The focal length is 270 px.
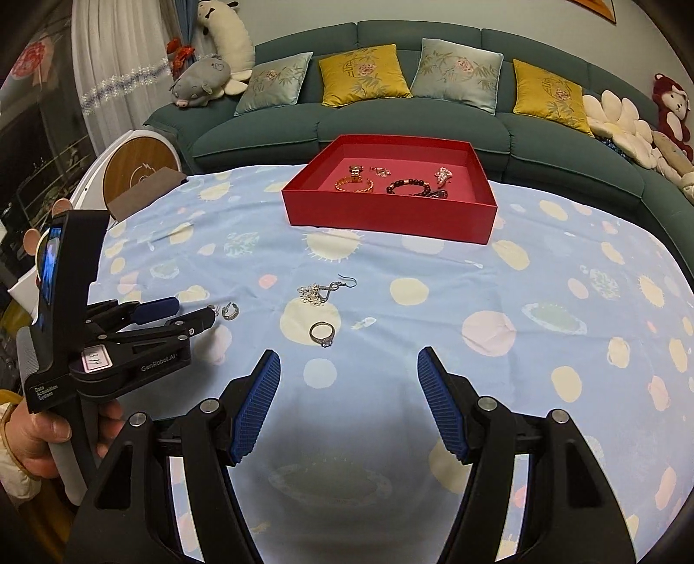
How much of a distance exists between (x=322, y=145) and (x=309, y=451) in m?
0.99

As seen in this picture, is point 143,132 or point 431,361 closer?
point 431,361

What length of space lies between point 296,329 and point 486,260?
7.71 inches

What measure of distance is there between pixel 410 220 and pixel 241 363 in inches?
8.46

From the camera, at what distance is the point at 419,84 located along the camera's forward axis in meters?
0.98

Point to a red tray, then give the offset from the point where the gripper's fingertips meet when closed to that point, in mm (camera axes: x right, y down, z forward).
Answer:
(391, 215), offset (45, -107, 147)

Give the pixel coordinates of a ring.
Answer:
(322,334)

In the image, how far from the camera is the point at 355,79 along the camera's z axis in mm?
990

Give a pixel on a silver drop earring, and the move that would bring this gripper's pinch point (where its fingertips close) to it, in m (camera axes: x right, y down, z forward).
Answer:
(325,291), offset (-0.021, -0.028, 0.113)

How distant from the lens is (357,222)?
296 mm

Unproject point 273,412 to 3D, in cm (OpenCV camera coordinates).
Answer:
(-5.2, 9.2, 16.6)

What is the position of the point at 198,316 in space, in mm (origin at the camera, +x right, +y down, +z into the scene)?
(-122, 28, 194)

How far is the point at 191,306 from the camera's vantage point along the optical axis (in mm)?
243

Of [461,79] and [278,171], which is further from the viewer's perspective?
[461,79]

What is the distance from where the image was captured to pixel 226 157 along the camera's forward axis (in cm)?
103.5

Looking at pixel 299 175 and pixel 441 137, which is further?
pixel 441 137

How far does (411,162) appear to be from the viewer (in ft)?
1.43

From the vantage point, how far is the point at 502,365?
170 millimetres

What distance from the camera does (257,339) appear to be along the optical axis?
211mm

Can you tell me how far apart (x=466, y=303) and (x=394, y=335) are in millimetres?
72

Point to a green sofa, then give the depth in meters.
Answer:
(412,126), 0.782 meters
